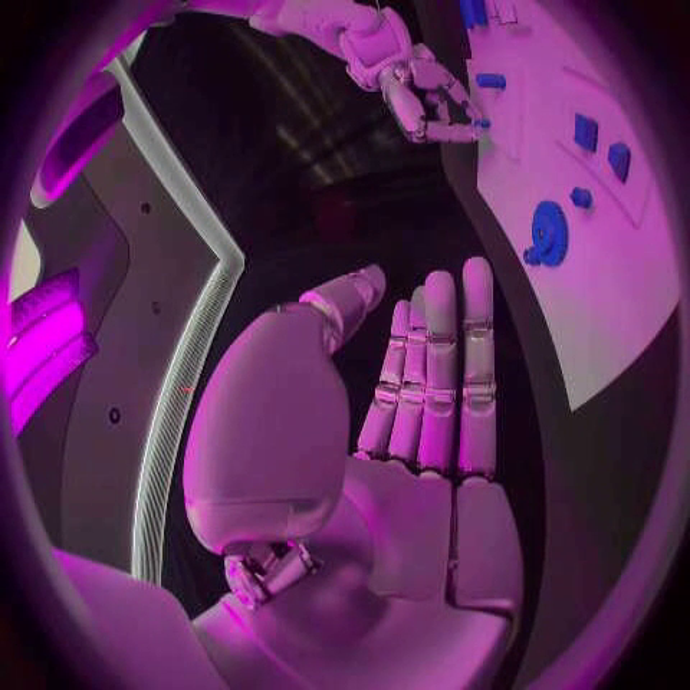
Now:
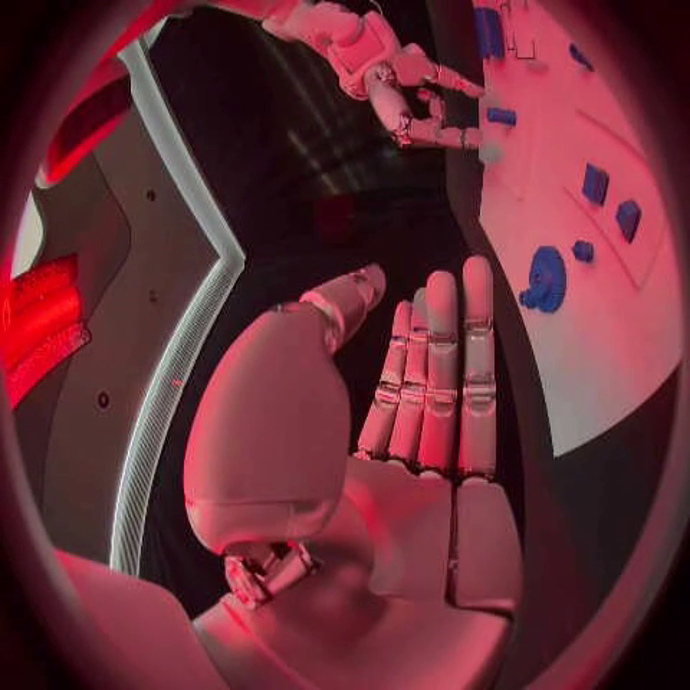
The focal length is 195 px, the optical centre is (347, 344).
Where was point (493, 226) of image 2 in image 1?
[492, 192]
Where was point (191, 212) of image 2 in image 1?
[187, 220]
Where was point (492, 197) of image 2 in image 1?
[488, 164]
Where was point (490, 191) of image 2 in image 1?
[486, 158]
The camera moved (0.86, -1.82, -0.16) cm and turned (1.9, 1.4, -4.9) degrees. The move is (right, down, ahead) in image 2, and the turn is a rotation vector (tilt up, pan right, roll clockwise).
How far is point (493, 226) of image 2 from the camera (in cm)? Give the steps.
In image 1: (492, 192)
Lens distortion: too large to triangulate
Depth by eye ≈ 26.8 cm
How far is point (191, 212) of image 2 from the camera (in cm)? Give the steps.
In image 1: (187, 220)
Lens distortion: too large to triangulate
Depth by eye ≈ 107.4 cm
